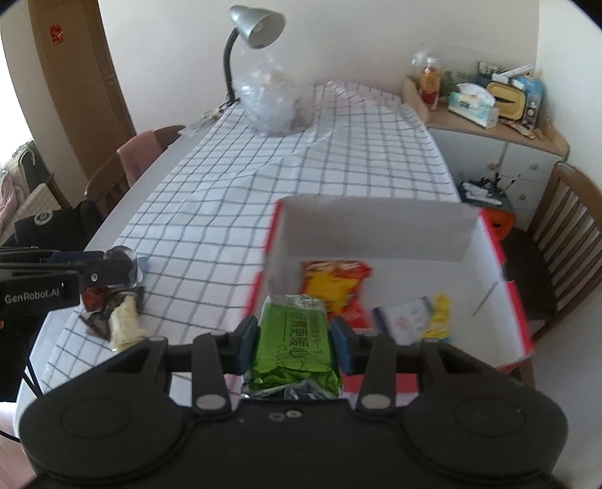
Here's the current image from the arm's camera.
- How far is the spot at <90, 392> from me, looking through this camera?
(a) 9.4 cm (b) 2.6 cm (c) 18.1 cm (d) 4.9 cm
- (d)
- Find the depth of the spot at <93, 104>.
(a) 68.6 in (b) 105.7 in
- (a)
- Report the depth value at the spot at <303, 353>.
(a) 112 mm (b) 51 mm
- (a)
